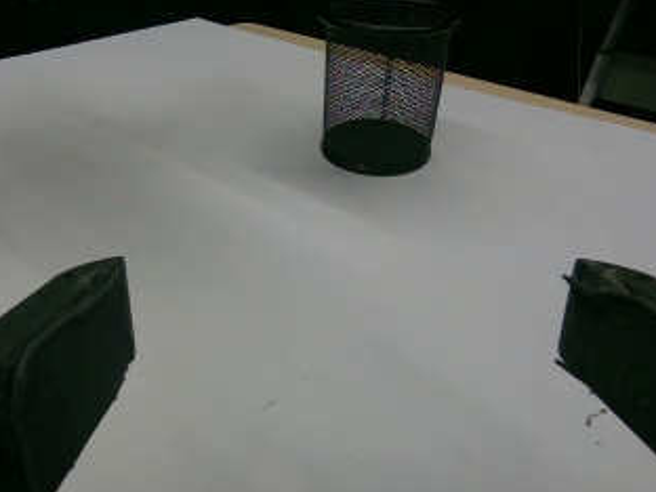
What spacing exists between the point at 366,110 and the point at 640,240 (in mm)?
178

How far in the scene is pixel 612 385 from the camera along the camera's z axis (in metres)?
0.078

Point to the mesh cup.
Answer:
[383, 83]

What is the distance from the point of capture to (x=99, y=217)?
0.274 metres

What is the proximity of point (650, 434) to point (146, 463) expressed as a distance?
0.153m

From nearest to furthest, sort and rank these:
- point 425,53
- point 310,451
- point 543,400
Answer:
point 310,451, point 543,400, point 425,53

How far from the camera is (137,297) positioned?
0.224 m

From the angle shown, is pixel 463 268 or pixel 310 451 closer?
pixel 310 451

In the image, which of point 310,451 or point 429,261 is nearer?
point 310,451

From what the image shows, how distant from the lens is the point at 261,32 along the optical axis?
0.678 m

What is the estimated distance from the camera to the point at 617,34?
140.4 centimetres

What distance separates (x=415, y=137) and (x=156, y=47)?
0.393 metres

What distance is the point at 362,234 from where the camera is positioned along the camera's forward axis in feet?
0.886

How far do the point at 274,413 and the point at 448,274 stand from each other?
0.119m

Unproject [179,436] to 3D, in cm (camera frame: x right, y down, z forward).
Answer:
(-5.6, 7.2, 17.0)

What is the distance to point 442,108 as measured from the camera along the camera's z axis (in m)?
0.420

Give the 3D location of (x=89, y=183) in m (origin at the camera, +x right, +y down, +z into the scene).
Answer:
(-0.163, -0.042, 0.303)

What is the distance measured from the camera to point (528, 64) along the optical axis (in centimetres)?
157.0
